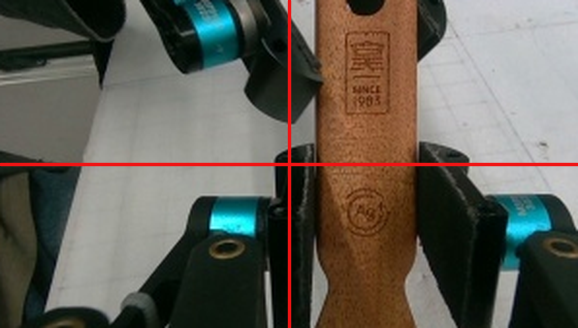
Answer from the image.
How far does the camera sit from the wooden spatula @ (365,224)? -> 8.7 cm
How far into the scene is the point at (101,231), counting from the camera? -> 22.0 cm
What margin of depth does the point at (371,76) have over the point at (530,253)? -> 2.6 cm
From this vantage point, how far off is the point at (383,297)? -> 8.6 cm
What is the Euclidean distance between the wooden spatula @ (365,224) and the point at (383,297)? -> 1.6 cm
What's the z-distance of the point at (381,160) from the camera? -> 8.7 cm
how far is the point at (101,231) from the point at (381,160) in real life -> 17.8 cm
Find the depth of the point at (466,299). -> 7.1 cm
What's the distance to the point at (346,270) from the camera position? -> 8.7 cm
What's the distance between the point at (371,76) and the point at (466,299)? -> 4.8 cm
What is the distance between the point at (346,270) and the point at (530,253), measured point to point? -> 3.6 cm
